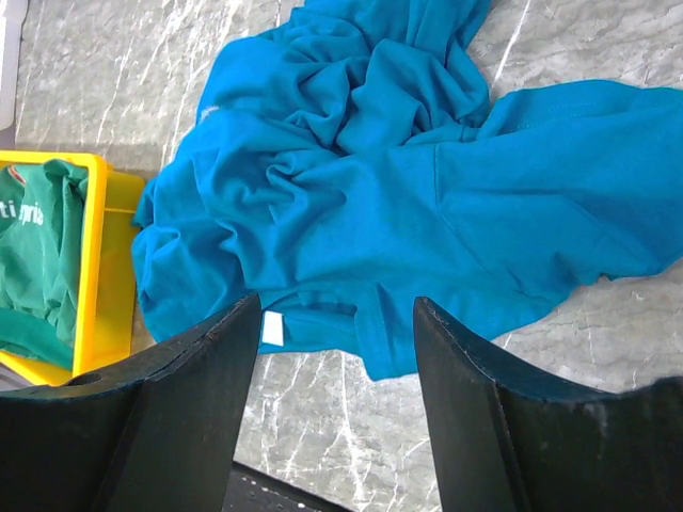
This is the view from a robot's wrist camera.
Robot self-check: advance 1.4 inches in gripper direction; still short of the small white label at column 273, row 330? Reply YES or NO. YES
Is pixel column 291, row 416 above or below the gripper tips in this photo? below
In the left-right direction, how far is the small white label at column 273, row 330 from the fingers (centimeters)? 5.4 left
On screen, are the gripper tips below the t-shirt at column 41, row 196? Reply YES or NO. YES
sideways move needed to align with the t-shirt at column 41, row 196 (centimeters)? 29.4 left
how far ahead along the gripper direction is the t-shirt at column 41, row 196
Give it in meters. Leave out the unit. 0.215
